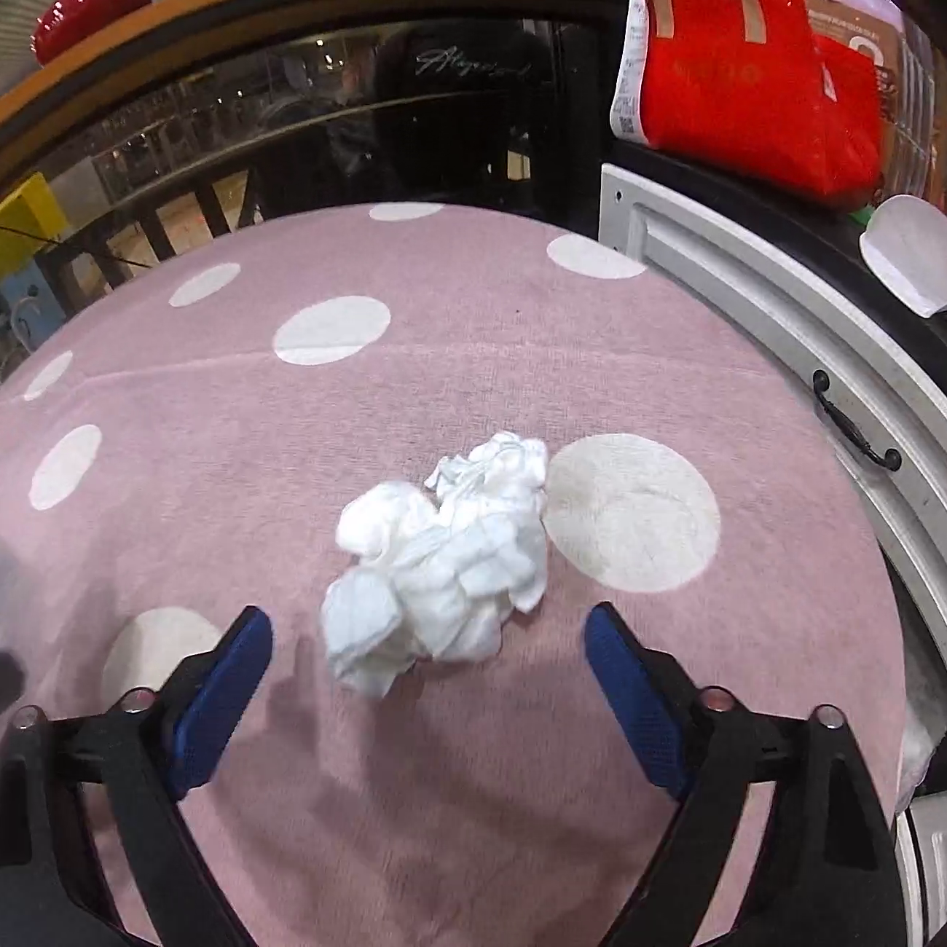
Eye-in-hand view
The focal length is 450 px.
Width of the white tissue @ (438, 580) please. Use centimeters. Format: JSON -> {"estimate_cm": 6.3}
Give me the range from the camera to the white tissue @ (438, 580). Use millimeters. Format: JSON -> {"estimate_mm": 112}
